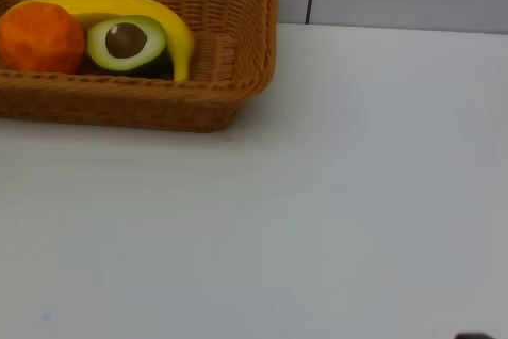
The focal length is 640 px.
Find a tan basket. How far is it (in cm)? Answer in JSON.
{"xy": [226, 3], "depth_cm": 63.4}
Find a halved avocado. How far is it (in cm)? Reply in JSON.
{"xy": [126, 46], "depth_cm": 55.6}
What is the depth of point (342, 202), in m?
0.508
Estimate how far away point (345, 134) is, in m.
0.562
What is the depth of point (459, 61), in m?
0.637
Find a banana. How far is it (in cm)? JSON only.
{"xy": [91, 9], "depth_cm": 60.1}
